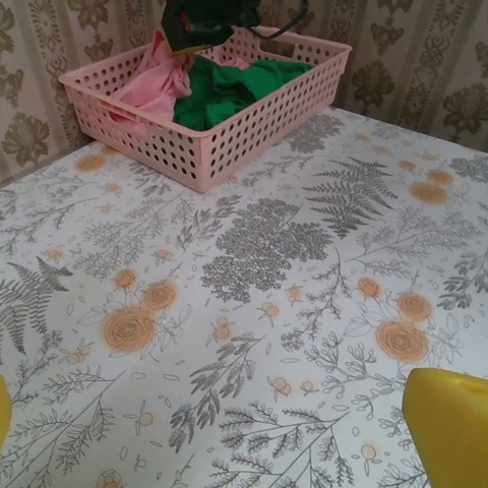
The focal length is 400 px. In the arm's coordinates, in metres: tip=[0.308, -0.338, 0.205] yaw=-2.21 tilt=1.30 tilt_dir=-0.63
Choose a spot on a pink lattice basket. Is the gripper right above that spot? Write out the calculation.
Pink lattice basket: pixel (195, 158)
Spot straight below the gripper: below the picture
Error right in the picture: about -0.008 m
Error up in the picture: about 0.326 m
Picture right, in the arm's axes = (cos(yaw), sin(yaw)) = (cos(-2.21), sin(-2.21)) = (-0.597, -0.803)
Picture up, in the arm's axes = (-sin(yaw), cos(yaw)) = (0.803, -0.597)
Move = error right * picture right + error up * picture up = -0.008 * (-0.597, -0.803) + 0.326 * (0.803, -0.597) = (0.267, -0.188) m
Goal = tip + move = (0.308, -0.338) + (0.267, -0.188) = (0.575, -0.526) m
Distance to move = sqrt(0.267^2 + (-0.188)^2) = 0.327 m
Lined up (within 0.02 m)? 0.327 >= 0.02, so no
